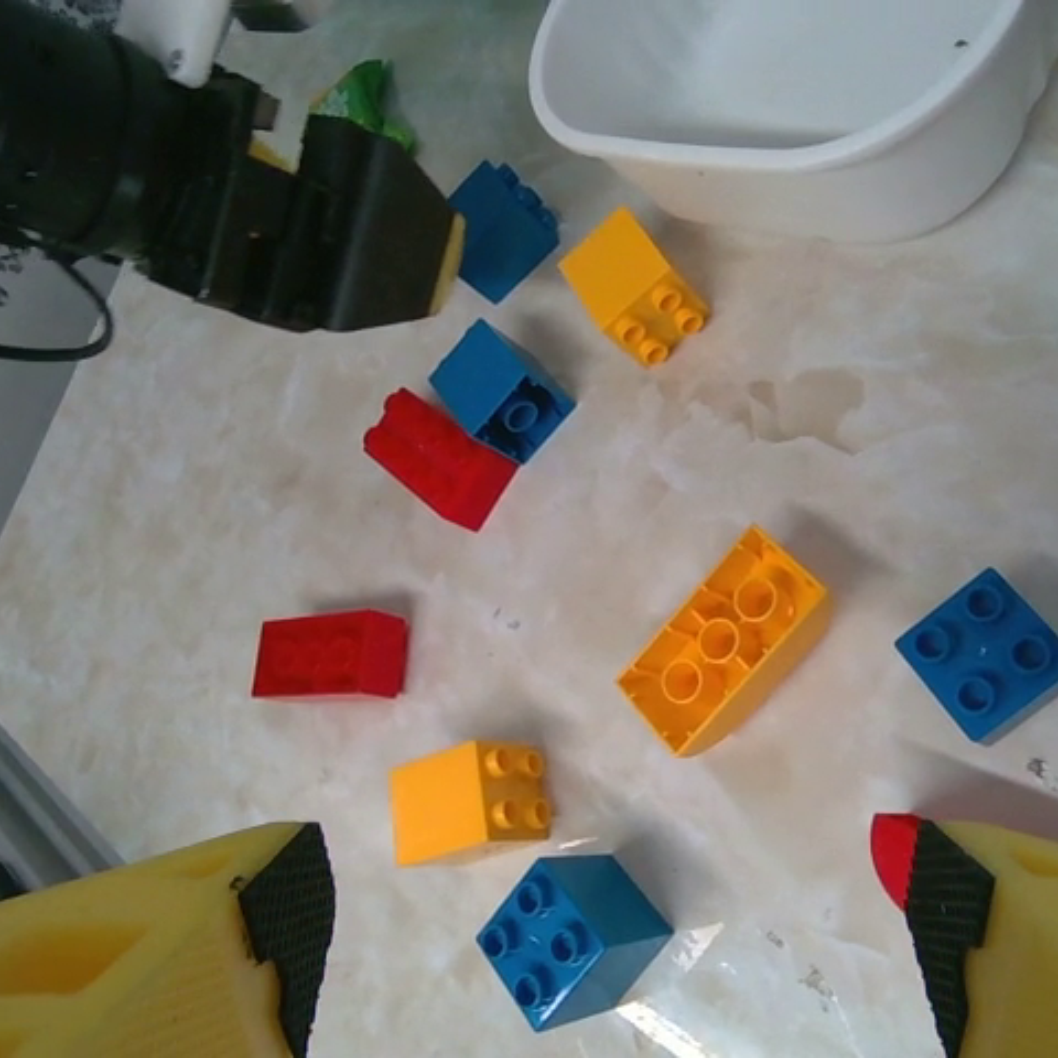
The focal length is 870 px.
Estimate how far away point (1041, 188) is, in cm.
25.6
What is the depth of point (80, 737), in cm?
44.9
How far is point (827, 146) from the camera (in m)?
0.220
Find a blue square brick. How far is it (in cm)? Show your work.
Location: (576, 935)
Opposite edges: (507, 990), (636, 884)
Apparent size = √((636 − 507)² + (990 − 884)²) = 167 px
Real size ≈ 4.8 cm
Depth = focal length × real size ÷ apparent size = 870 × 4.8 ÷ 167 = 25.0 cm
